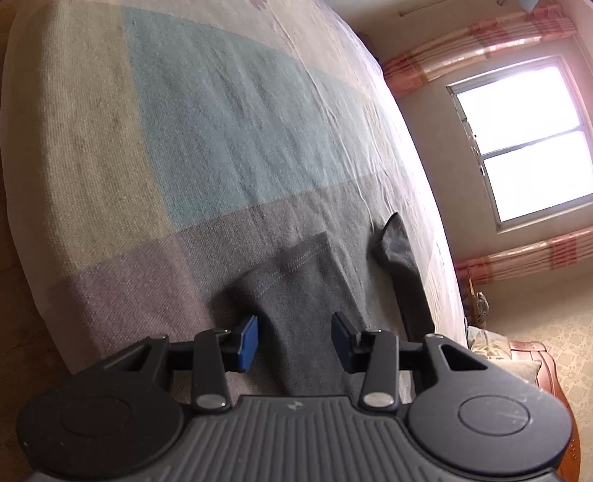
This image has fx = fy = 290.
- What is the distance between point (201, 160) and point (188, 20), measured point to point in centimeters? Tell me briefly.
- It's about 13.6 centimeters.
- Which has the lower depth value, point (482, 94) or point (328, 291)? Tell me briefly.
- Point (328, 291) is closer.
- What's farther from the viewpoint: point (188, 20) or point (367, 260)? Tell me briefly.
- My answer is point (367, 260).
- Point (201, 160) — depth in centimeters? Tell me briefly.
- It's about 14.8 centimeters away.
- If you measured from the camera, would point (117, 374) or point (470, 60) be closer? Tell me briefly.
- point (117, 374)
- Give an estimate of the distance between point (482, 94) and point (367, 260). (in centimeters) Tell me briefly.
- Roughly 268.0 centimeters.
